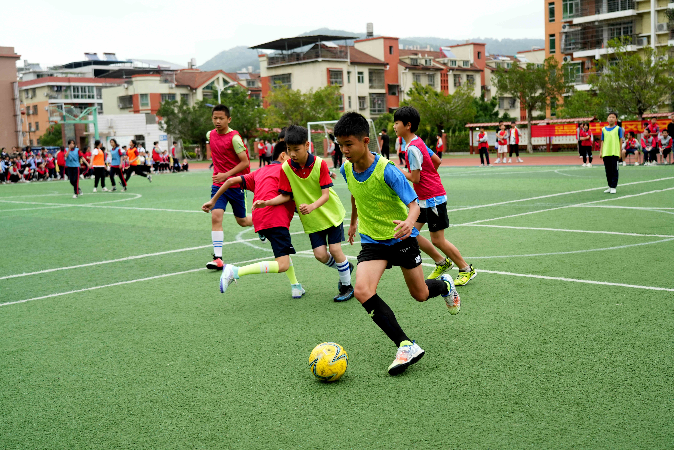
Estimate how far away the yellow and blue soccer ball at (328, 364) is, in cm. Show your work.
Edge pixels: (308, 361), (348, 361)
True size ≈ 26.3 cm
Apparent size = 348 − 308 = 40 px
Focal length ≈ 620 px
Depth = focal length × true size ÷ apparent size = 620 × 26.3 ÷ 40 = 407.6 cm
